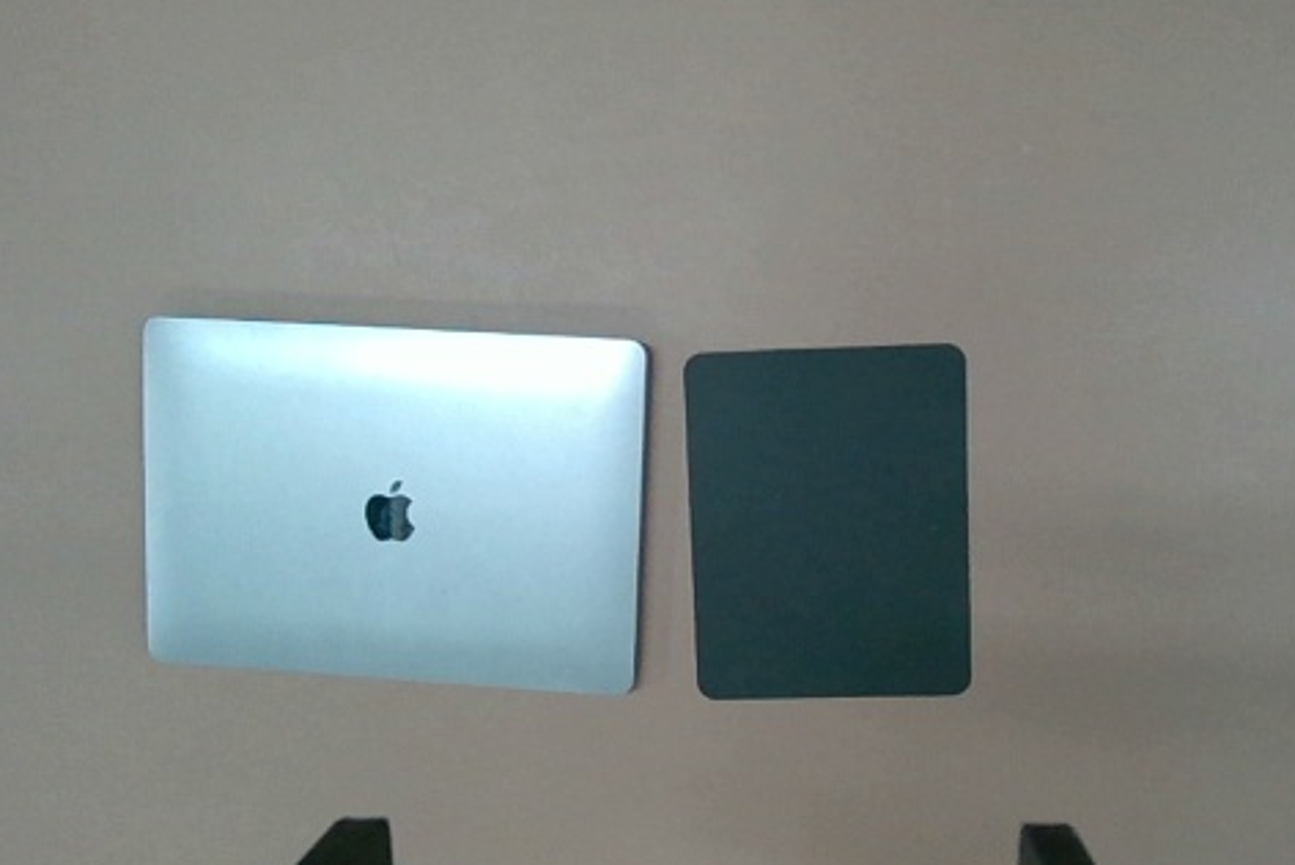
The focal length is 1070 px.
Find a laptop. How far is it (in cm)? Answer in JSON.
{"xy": [393, 503], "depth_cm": 63.4}
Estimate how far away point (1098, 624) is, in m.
0.629
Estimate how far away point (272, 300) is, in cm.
63.2
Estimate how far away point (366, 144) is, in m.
0.621
